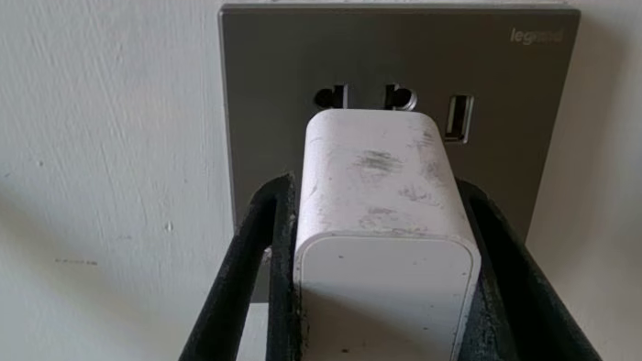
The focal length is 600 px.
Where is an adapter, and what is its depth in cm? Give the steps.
Position in the image: (382, 249)
Opposite edges: (295, 282), (474, 289)
Size in pixels = √((474 - 295)² + (289 - 282)²) = 179 px
Actual size ≈ 2.9 cm
Depth = focal length × actual size / size in pixels = 600 × 2.9 / 179 = 9.7 cm
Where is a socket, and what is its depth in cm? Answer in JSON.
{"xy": [510, 67], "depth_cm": 15.3}
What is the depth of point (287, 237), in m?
0.11
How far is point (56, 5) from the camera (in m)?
0.15
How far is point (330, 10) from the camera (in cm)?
14.4
